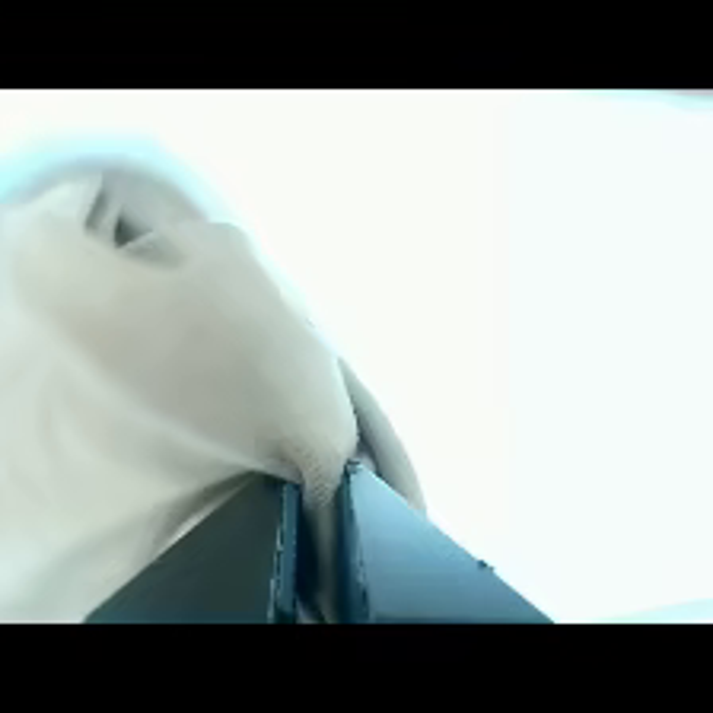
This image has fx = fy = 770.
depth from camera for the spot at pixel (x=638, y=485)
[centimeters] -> ~55.1 centimeters
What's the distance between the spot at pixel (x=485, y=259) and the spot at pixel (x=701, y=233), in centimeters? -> ~19.5 centimeters
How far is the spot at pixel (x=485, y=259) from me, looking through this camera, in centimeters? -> ~53.0 centimeters
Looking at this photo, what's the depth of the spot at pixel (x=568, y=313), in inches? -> ~21.6 inches
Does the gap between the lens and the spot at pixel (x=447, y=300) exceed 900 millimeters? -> no
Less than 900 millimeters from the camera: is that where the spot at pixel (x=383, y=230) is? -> yes
